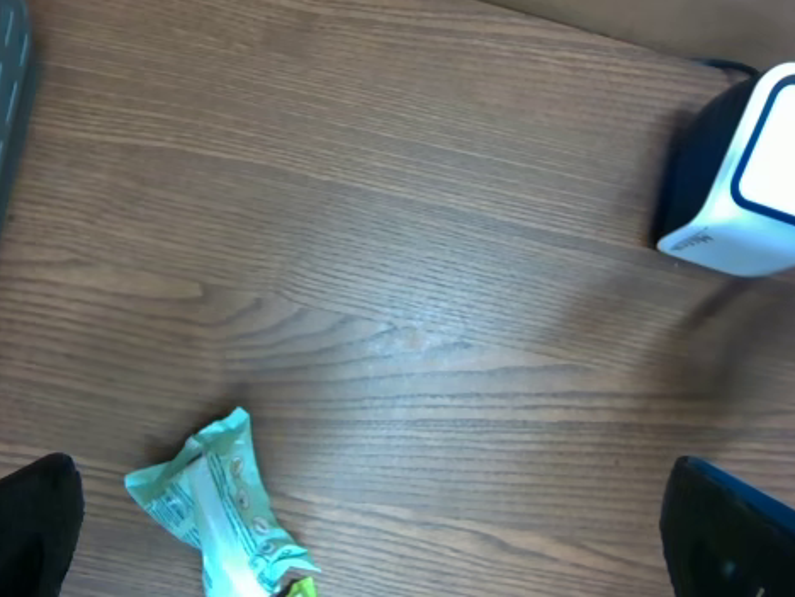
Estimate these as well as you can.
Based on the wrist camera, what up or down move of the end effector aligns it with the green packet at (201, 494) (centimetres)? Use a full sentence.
On the wrist cam picture, the green packet at (201, 494) is away from where the fingers aim, vertically, by 17 centimeters down.
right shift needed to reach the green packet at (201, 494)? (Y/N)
N
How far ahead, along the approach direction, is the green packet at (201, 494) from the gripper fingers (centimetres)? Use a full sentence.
The forward distance from the fingertips along the gripper's axis to the green packet at (201, 494) is 16 centimeters.
